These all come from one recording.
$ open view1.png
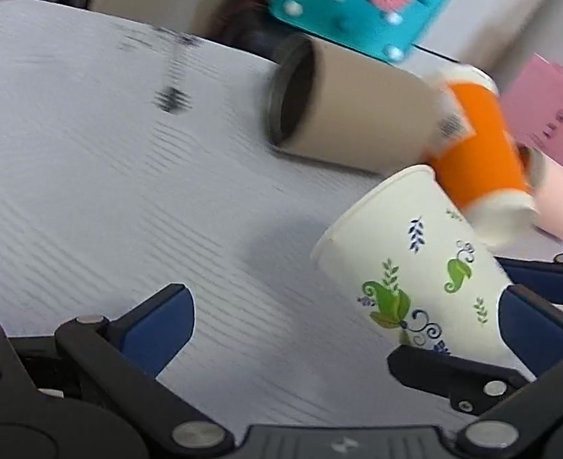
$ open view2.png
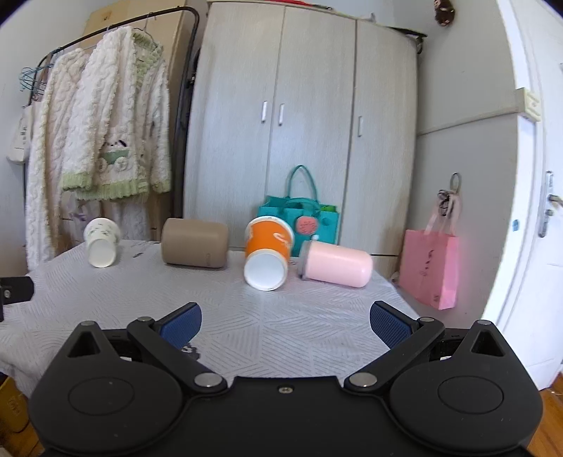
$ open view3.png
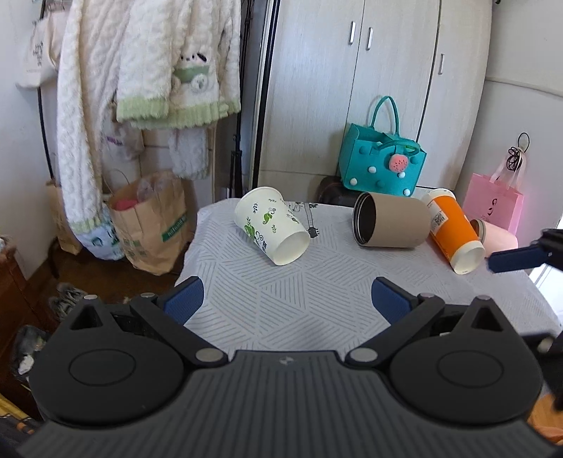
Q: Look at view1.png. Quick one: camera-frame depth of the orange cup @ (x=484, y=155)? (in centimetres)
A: 34.3 centimetres.
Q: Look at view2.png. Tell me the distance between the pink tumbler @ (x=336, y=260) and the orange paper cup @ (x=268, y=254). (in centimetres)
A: 11.2 centimetres.
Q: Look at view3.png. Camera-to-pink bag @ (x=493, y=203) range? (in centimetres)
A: 84.8 centimetres.
